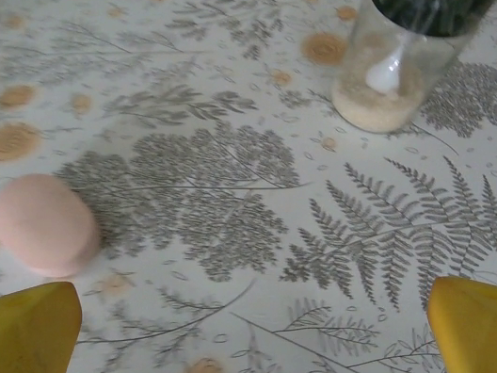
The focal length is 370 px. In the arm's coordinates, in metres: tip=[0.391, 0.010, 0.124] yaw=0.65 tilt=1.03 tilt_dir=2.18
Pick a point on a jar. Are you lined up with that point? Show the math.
Jar: pixel (414, 32)
Going straight down, the gripper lands at: (238, 351)
Error right in the picture ≈ 0.088 m
Error up in the picture ≈ 0.139 m
Picture right, in the arm's axes = (cos(yaw), sin(yaw)) = (cos(0.65), sin(0.65)) = (0.796, 0.605)
Picture up, in the arm's axes = (-sin(yaw), cos(yaw)) = (-0.605, 0.796)
Move = error right * picture right + error up * picture up = 0.088 * (0.796, 0.605) + 0.139 * (-0.605, 0.796) = (-0.014, 0.164) m
New position = tip + move = (0.391, 0.010) + (-0.014, 0.164) = (0.377, 0.174) m
Distance to move = sqrt((-0.014)^2 + 0.164^2) = 0.165 m
Lined up (within 0.02 m)? 0.165 >= 0.02, so no
